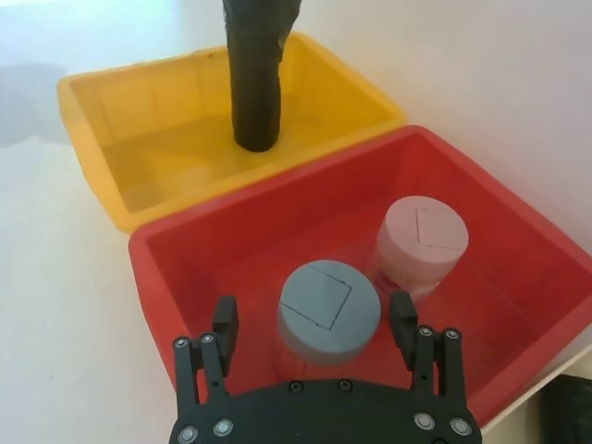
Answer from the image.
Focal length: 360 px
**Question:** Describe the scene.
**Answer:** A black gripper is positioned over a red bin holding two jar-like containers, one with a grey top and one with a pale pink top. Behind it is a yellow bin with a dark cylindrical object extending down into it. The bins rest on a pale surface.

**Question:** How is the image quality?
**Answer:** Bright but somewhat soft and blurry

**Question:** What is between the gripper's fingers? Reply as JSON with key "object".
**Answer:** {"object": "jar with a round grey lid"}

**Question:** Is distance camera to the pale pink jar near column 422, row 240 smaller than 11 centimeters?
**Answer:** No.

